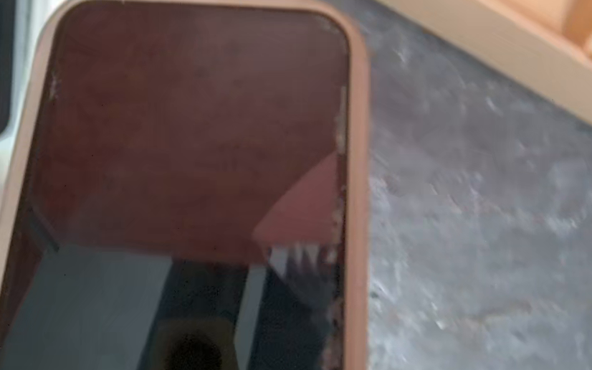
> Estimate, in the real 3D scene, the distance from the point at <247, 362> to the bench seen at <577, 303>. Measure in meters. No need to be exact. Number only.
0.31
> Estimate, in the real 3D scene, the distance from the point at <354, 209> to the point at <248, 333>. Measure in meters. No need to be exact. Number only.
0.03
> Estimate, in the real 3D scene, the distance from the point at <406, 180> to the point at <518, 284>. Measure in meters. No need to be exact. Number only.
0.09
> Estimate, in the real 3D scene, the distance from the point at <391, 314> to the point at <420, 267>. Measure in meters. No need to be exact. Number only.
0.03
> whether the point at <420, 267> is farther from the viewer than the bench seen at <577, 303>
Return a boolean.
false
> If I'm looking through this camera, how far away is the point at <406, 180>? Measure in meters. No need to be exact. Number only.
0.30
